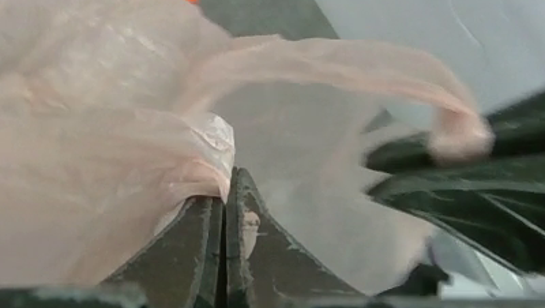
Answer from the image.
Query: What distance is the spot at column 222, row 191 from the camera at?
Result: 0.126 meters
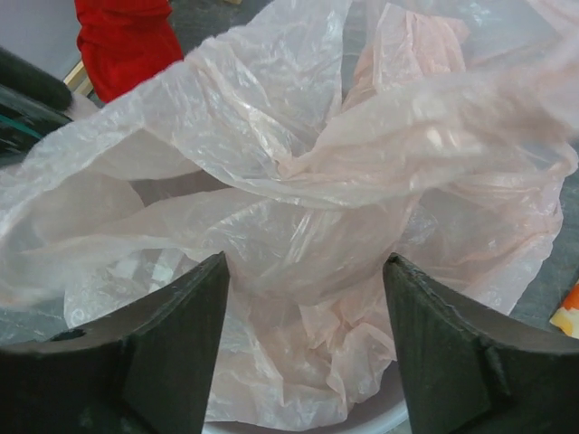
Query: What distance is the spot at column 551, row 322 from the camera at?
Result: 0.442 meters
